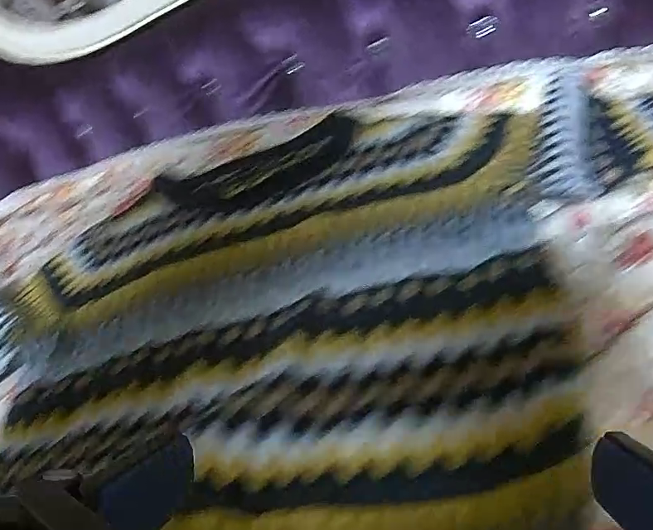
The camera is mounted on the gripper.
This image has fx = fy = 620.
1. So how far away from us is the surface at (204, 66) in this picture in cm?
About 58.0 cm
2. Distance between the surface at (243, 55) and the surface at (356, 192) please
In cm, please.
About 22.1 cm
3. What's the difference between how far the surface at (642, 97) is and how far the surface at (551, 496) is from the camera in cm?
About 19.1 cm
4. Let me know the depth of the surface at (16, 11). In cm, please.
About 64.6 cm
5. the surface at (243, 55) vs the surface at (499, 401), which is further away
The surface at (243, 55)
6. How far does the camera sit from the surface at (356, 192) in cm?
About 43.0 cm
